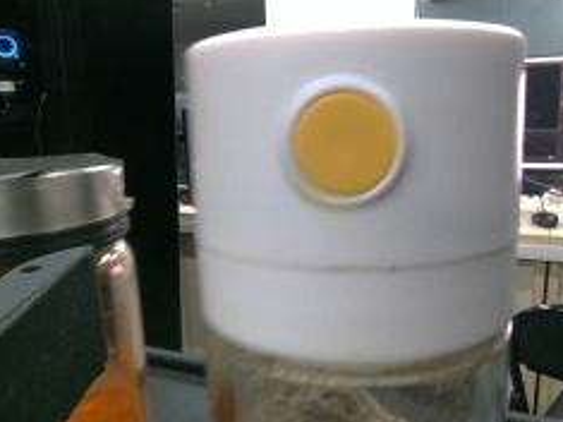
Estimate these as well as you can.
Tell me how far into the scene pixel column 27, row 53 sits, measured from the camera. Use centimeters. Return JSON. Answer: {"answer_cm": 146}
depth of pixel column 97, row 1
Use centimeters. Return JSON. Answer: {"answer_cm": 144}
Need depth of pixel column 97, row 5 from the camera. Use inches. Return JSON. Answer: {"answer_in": 57}
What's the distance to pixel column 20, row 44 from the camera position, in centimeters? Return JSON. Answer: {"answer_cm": 144}
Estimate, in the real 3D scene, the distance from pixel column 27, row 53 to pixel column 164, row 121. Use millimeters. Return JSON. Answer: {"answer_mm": 394}
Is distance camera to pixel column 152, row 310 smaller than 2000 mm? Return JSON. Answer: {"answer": true}
